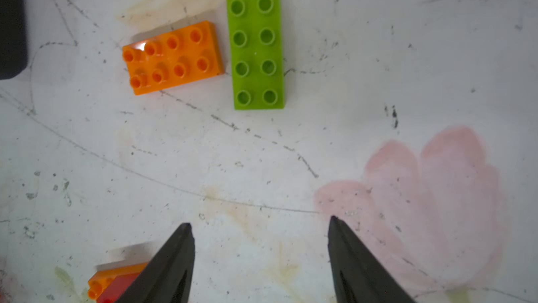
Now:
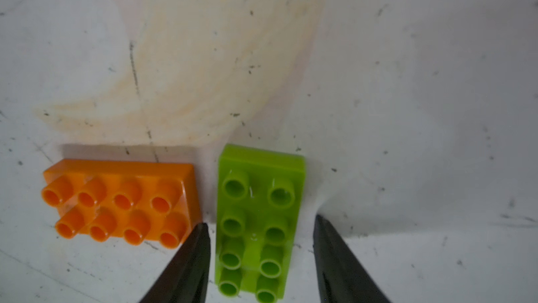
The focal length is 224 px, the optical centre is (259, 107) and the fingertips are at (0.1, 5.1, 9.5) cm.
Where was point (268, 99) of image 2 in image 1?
out of view
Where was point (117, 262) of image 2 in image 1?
[168, 132]
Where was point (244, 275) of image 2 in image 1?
[252, 79]
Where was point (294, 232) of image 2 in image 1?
[281, 35]
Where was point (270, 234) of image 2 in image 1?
[263, 35]
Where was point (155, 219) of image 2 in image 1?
[193, 48]
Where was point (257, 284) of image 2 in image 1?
[262, 85]
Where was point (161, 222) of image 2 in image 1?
[197, 50]
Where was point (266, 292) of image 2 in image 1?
[269, 91]
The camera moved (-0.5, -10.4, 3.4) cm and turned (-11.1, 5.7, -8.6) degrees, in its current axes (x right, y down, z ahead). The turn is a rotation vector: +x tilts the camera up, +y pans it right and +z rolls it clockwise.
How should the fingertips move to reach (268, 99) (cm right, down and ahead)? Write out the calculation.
Match in image 1: out of view, so can't triangulate
Depth by eye ≈ 8.1 cm
Right of the camera = (x − centre x) × depth ÷ focal length = (268 − 259) × 8.1 ÷ 224 = 0.3 cm
Down from the camera = (y − centre y) × depth ÷ focal length = (99 − 107) × 8.1 ÷ 224 = -0.3 cm
From the fingertips = (right, down, depth) − fingertips = (0.3, -0.3, 8.1) − (0.1, 5.1, 9.5) = (0.2, -5.4, -1.4) cm
Would closing now pinch that exact spot? no
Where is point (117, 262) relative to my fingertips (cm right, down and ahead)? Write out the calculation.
Match in image 1: (168, 132)
Lens distortion: small
Corrected for the turn = (168, 132) rotated by (11.1, -5.7, 8.6) degrees = (141, 72)
Shift in y = 72 − 262 = -190 px
Pixels from centre = 72 − 107 = -35 px
Depth = (focal length × move down − pixels from centre × move ahead) ÷ shift = (224 × (-10.4) − (-35) × 3.4) ÷ (-190) = (-2329.6 − (-119)) ÷ (-190) = -2210.6 ÷ (-190) = 11.6 cm
Right of the camera ≈ -7.4 cm
Down from the camera ≈ 7.5 cm
From the fingertips = (right, down, depth) − fingertips = (-7.4, 7.5, 11.6) − (0.1, 5.1, 9.5) = (-7.5, 2.4, 2.1) cm
Would closing now pinch that exact spot? no
